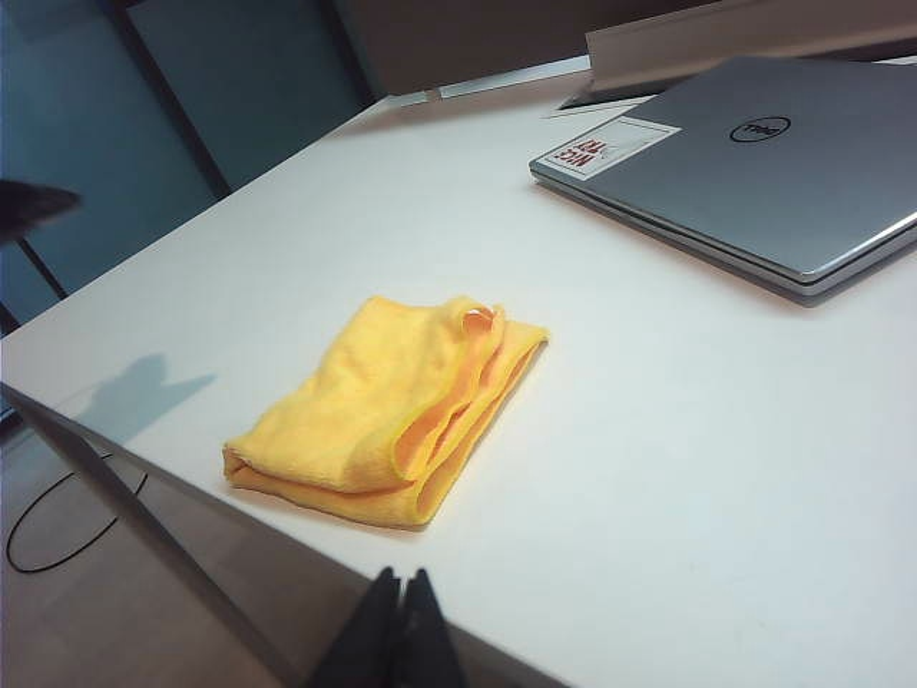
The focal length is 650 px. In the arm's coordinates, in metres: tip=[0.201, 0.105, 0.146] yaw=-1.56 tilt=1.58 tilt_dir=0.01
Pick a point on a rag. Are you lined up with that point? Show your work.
Rag: at (387, 406)
Spot straight below the gripper: below the image
Error right in the image ≈ -0.079 m
Error up in the image ≈ 0.221 m
Image right, in the arm's axes = (cos(yaw), sin(yaw)) = (cos(-1.56), sin(-1.56)) = (0.011, -1.000)
Image up, in the arm's axes = (-sin(yaw), cos(yaw)) = (1.000, 0.011)
Move = error right · image right + error up · image up = -0.079 · (0.011, -1.000) + 0.221 · (1.000, 0.011) = (0.220, 0.081) m
New position = tip + move = (0.201, 0.105) + (0.220, 0.081) = (0.421, 0.186) m
Length of the move = √(0.220² + 0.081²) = 0.234 m
Lined up (within 0.02 m)? 0.234 ≥ 0.02, so no
